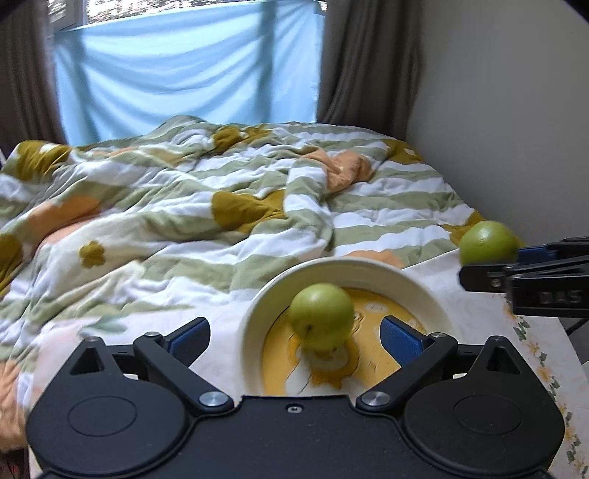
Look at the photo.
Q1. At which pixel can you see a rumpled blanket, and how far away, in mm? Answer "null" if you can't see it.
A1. (x=183, y=206), 581 millimeters

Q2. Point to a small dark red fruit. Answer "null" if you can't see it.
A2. null

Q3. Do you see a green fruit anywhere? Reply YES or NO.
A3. YES.

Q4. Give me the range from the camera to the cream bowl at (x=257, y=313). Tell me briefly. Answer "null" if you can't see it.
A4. Around 221 millimeters.

